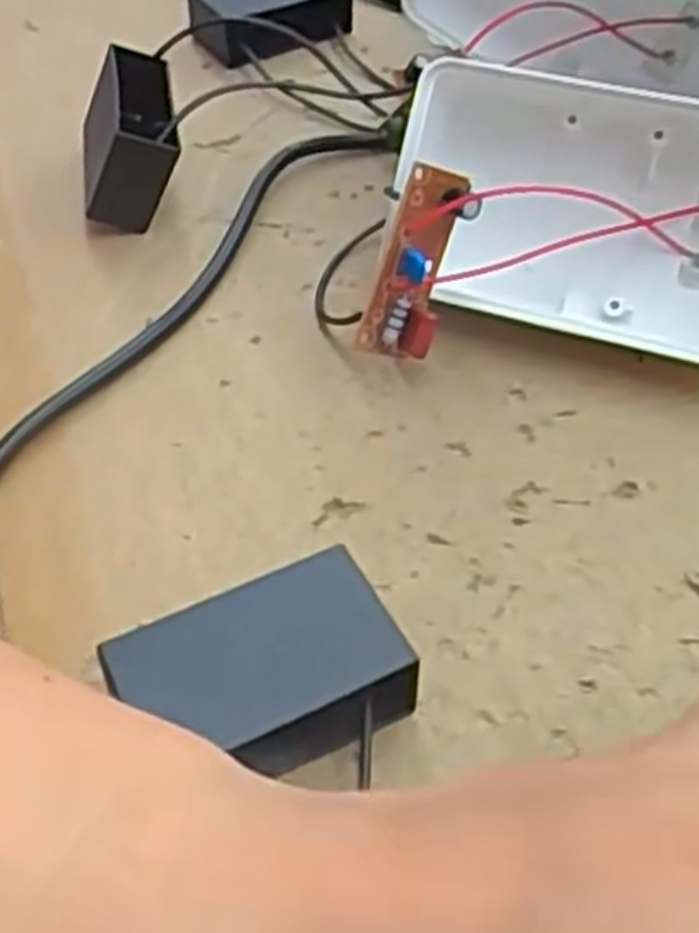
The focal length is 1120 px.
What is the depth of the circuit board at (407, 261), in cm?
25.7
